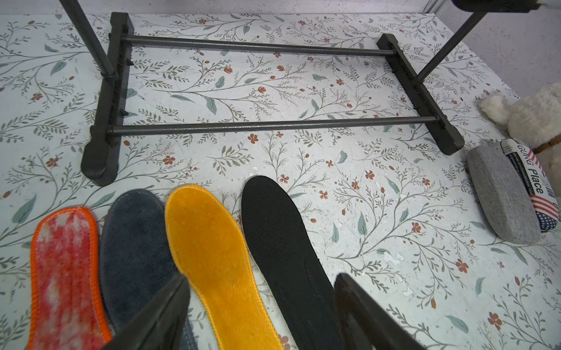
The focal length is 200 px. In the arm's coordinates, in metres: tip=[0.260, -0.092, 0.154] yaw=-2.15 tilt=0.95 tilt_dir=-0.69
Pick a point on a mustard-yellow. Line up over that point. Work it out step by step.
Mustard-yellow: at (213, 251)
Where the gripper would land: (248, 282)
Gap right in the picture ≈ -0.042 m
Gap up in the picture ≈ 0.030 m
Picture right, in the arm's axes = (cos(yaw), sin(yaw)) = (cos(-2.15), sin(-2.15)) = (-0.547, -0.837)
Picture up, in the arm's axes = (-sin(yaw), cos(yaw)) = (0.837, -0.547)
Move = gap right * picture right + gap up * picture up = -0.042 * (-0.547, -0.837) + 0.030 * (0.837, -0.547) = (0.048, 0.019) m
Goal = tip + move = (0.260, -0.092) + (0.048, 0.019) = (0.308, -0.073) m
Distance to move = sqrt(0.048^2 + 0.019^2) = 0.052 m
Lined up to begin with (within 0.02 m)? 0.052 >= 0.02, so no
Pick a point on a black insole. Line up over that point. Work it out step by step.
Black insole: at (282, 242)
Where the gripper would land: (248, 282)
Gap right in the picture ≈ 0.040 m
Gap up in the picture ≈ 0.041 m
Picture right, in the arm's axes = (cos(yaw), sin(yaw)) = (cos(-2.15), sin(-2.15)) = (-0.547, -0.837)
Picture up, in the arm's axes = (-sin(yaw), cos(yaw)) = (0.837, -0.547)
Move = gap right * picture right + gap up * picture up = 0.040 * (-0.547, -0.837) + 0.041 * (0.837, -0.547) = (0.012, -0.056) m
Goal = tip + move = (0.260, -0.092) + (0.012, -0.056) = (0.272, -0.148) m
Distance to move = sqrt(0.012^2 + (-0.056)^2) = 0.057 m
Lined up to begin with (within 0.02 m)? 0.057 >= 0.02, so no
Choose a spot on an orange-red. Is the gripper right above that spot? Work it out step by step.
Orange-red: at (63, 273)
Where the gripper would land: (248, 282)
Gap right in the picture ≈ -0.187 m
Gap up in the picture ≈ 0.008 m
Picture right, in the arm's axes = (cos(yaw), sin(yaw)) = (cos(-2.15), sin(-2.15)) = (-0.547, -0.837)
Picture up, in the arm's axes = (-sin(yaw), cos(yaw)) = (0.837, -0.547)
Move = gap right * picture right + gap up * picture up = -0.187 * (-0.547, -0.837) + 0.008 * (0.837, -0.547) = (0.109, 0.152) m
Goal = tip + move = (0.260, -0.092) + (0.109, 0.152) = (0.369, 0.060) m
Distance to move = sqrt(0.109^2 + 0.152^2) = 0.187 m
Lined up (within 0.02 m)? 0.187 >= 0.02, so no
